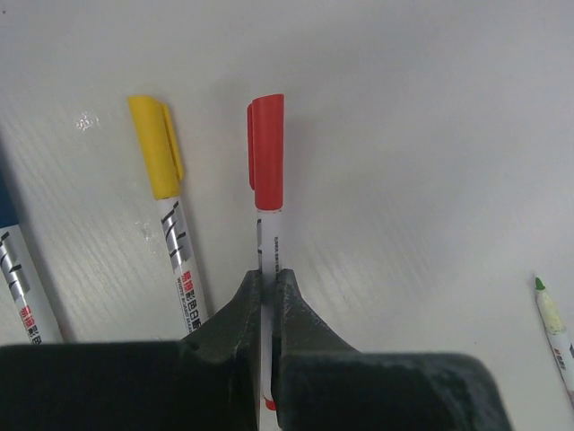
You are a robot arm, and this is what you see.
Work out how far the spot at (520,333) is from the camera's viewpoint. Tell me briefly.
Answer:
About 8.0 inches.
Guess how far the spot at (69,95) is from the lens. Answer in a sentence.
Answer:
The depth is 5.4 inches.
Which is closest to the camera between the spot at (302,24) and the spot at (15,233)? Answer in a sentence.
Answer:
That's the spot at (15,233).
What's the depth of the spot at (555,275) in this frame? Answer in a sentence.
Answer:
Its depth is about 8.0 inches.
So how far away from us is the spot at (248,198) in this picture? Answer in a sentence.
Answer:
It's 6.2 inches away.
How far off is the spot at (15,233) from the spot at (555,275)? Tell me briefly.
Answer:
Around 10.8 inches, point to point.
